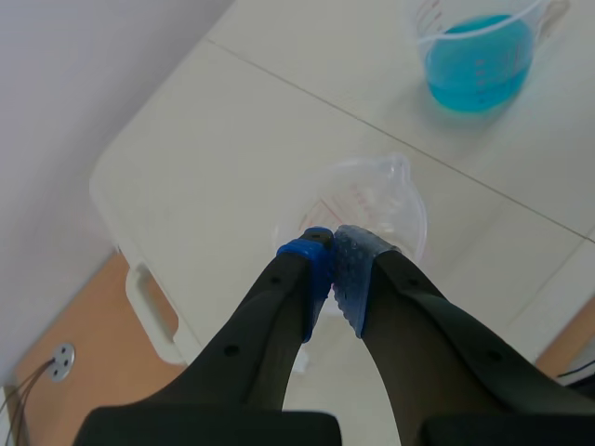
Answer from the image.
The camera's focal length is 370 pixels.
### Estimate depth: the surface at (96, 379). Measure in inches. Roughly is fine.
26

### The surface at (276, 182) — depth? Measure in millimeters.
358

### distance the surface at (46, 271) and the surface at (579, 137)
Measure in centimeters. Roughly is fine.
84

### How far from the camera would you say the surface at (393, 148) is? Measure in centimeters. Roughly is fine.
31

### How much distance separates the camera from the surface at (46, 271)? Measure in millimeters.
704

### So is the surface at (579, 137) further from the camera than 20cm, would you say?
Yes

